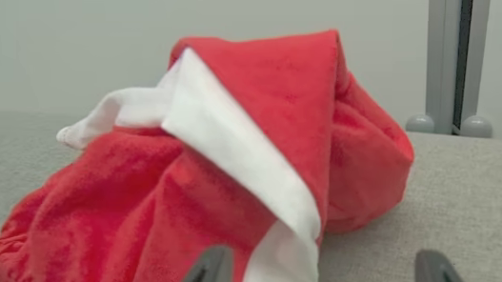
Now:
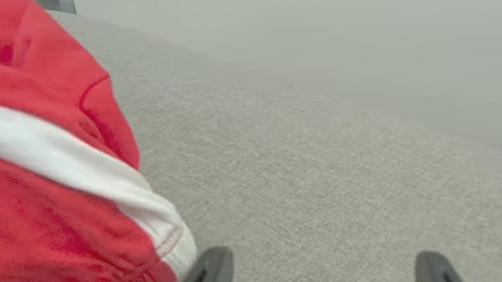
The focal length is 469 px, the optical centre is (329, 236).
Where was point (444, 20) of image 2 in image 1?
[305, 20]
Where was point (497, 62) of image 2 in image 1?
[367, 47]
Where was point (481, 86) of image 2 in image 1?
[360, 73]
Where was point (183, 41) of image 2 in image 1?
[68, 107]
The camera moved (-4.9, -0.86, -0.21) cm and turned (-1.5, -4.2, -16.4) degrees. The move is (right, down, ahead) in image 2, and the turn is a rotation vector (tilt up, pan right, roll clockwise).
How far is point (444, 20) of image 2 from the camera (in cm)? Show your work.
Same point in image 1: (305, 20)
Lens distortion: small
With the camera's turn undone = (305, 20) rotated by (1.5, 4.2, 16.4) degrees = (404, 11)
Disparity in x = 404 - 444 = -40 px
Pixels from centre = 404 - 329 = 75 px
Depth = (focal length * move right - pixels from centre * move ahead) / disparity = (469 * (-4.9) - 75 * (-0.21)) / (-40) = (-2298.1 - (-15.75)) / (-40) = -2282.35 / (-40) = 57.1 cm
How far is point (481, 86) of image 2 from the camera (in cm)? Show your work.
Same point in image 1: (360, 73)
Lens distortion: small
With the camera's turn undone = (360, 73) rotated by (1.5, 4.2, 16.4) degrees = (442, 78)
Disparity in x = 442 - 481 = -39 px
Pixels from centre = 442 - 329 = 113 px
Depth = (focal length * move right - pixels from centre * move ahead) / disparity = (469 * (-4.9) - 113 * (-0.21)) / (-39) = (-2298.1 - (-23.73)) / (-39) = -2274.37 / (-39) = 58.3 cm
